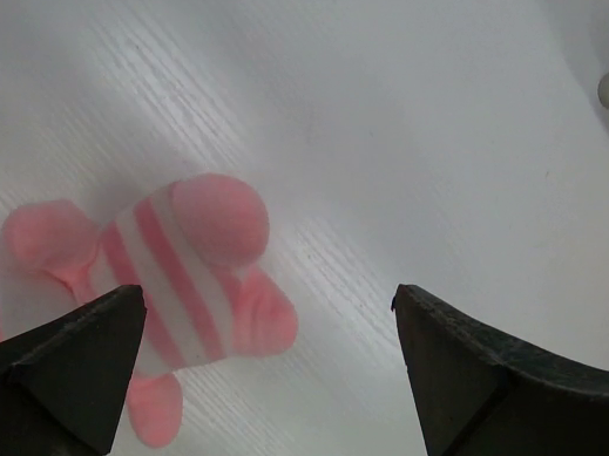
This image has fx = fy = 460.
how far apart the point at x=471, y=389 and the point at x=73, y=39
(A) 476 millimetres
(B) 969 millimetres
(C) 234 millimetres

(C) 234 millimetres

Tell me how far into the scene the point at x=1, y=32 sits, measured from the camera.
(A) 214 millimetres
(B) 152 millimetres
(C) 301 millimetres
(D) 423 millimetres

(A) 214 millimetres

what is distance of the point at x=543, y=150 to the camera
(A) 671 millimetres
(B) 148 millimetres
(C) 316 millimetres
(D) 70 millimetres

(C) 316 millimetres

If I drew a straight line from the point at x=561, y=235 to the point at x=553, y=61, how long would it be?
(A) 118 millimetres
(B) 55 millimetres

(A) 118 millimetres

How far is the point at x=561, y=235 from where the picture was taken?
(A) 647 millimetres
(B) 329 millimetres

(B) 329 millimetres

What depth would a depth sensor at the camera report for the point at x=471, y=389?
(A) 92 millimetres
(B) 201 millimetres
(C) 961 millimetres
(D) 440 millimetres

(A) 92 millimetres

Let me know the depth of the point at x=36, y=100.
(A) 890 millimetres
(B) 222 millimetres
(C) 444 millimetres

(B) 222 millimetres

